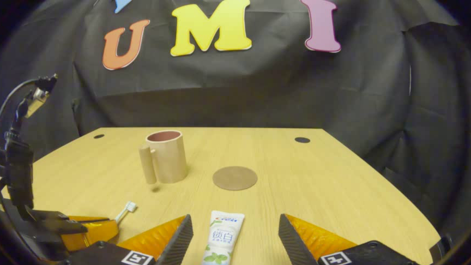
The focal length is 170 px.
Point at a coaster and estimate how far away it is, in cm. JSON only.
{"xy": [235, 177], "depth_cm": 33.7}
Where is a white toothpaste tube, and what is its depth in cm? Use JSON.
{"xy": [218, 253], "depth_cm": 15.7}
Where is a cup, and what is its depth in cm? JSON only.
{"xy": [165, 157], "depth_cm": 29.3}
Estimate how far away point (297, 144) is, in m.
0.506
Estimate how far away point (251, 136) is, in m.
0.582
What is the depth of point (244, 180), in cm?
32.6
